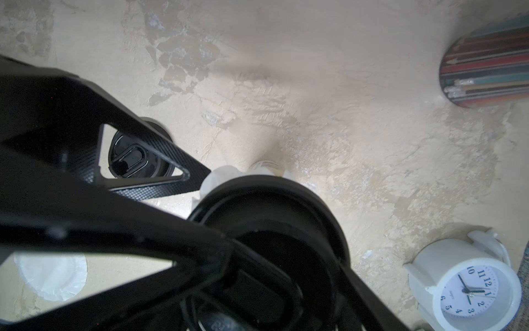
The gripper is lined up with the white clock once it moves twenty-six centimetres right and fifteen centimetres down.
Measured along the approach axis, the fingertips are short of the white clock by nine centimetres.
